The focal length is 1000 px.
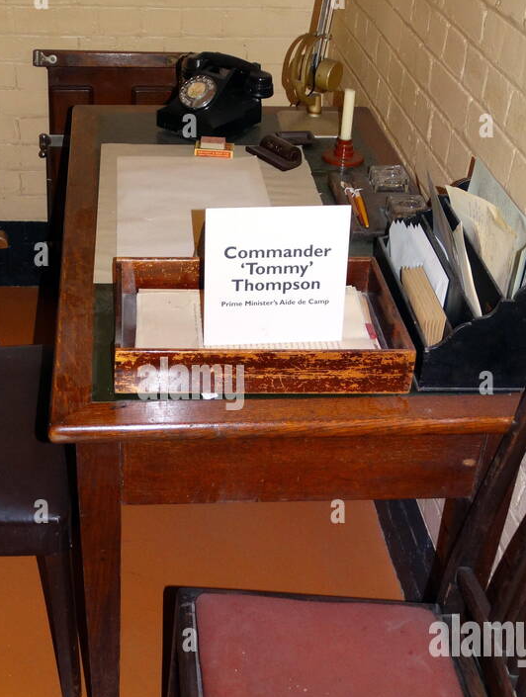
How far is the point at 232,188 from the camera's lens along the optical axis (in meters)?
2.07

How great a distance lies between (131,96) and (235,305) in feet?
6.62

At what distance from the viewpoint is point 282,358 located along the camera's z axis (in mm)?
1426

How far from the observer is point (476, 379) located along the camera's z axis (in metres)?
1.51

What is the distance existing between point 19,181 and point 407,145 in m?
1.56

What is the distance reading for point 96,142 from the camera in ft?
7.55

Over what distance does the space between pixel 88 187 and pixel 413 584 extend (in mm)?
1143

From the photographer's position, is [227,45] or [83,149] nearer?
[83,149]

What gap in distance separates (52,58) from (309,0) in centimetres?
83

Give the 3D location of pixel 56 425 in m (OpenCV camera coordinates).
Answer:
(-0.28, 0.11, 1.35)

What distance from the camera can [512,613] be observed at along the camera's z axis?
143 cm

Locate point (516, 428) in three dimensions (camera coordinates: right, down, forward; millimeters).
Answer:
(362, 116, 1452)

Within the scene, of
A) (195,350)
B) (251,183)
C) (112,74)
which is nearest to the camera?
(195,350)

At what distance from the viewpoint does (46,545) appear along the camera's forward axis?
5.80 ft

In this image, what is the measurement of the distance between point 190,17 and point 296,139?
1111 millimetres

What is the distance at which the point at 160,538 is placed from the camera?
2.47 m

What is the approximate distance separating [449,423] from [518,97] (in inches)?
25.6

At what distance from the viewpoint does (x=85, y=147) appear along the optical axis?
2256mm

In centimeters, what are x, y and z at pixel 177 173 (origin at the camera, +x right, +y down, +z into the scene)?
(-18, -37, 213)

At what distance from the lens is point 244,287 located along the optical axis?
4.65 feet

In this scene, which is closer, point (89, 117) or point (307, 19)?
point (89, 117)

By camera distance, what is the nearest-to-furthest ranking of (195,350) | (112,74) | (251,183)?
(195,350) < (251,183) < (112,74)

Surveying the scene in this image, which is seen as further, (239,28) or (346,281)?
(239,28)
